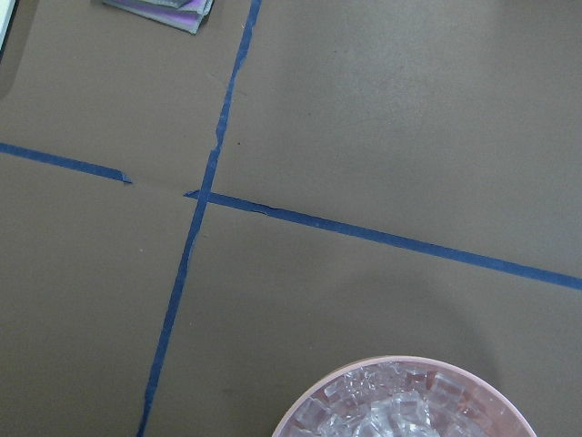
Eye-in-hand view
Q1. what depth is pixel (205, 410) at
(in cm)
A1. I'd estimate 38.9 cm.

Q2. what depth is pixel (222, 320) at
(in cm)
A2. I'd estimate 39.7 cm.

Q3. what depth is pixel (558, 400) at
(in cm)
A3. I'd estimate 37.1 cm.

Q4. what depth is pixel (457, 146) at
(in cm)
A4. I'd estimate 39.9 cm.

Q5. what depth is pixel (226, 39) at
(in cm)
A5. I'd estimate 42.4 cm.

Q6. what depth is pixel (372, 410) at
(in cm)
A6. I'd estimate 33.3 cm.

